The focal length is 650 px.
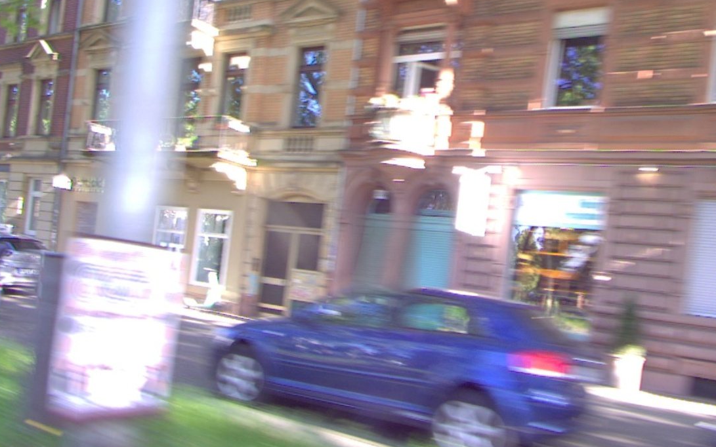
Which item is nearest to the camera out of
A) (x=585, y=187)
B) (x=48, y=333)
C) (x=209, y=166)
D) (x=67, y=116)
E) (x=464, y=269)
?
(x=48, y=333)

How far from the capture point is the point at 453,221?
14.9 meters

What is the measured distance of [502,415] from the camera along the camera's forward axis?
492 cm

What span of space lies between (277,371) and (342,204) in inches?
415

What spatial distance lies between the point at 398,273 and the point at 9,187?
706 inches

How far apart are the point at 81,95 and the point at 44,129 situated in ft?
9.89

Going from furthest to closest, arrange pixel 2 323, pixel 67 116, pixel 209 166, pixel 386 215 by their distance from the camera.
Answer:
pixel 67 116 > pixel 209 166 > pixel 386 215 > pixel 2 323

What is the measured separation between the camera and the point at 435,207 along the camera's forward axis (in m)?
15.7

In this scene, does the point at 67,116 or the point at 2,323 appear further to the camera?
the point at 67,116

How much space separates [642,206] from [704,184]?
115 cm

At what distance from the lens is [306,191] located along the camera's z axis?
695 inches

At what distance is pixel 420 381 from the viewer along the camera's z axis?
535 centimetres

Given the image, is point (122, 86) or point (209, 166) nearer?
point (122, 86)

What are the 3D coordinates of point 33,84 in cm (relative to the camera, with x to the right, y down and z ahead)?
(-1195, -486, 2620)

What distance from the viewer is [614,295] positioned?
12.2 meters

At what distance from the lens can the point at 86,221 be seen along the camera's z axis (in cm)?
2423

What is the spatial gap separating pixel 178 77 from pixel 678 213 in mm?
10603

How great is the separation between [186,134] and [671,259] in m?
15.4

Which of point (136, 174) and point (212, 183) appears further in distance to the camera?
point (212, 183)

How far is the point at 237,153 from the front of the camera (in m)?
18.7

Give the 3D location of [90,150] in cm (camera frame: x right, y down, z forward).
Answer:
(-910, -234, 2379)

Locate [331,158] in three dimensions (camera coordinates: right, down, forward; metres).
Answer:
(-0.63, -1.58, 17.16)

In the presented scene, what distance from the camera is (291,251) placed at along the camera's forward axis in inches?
712
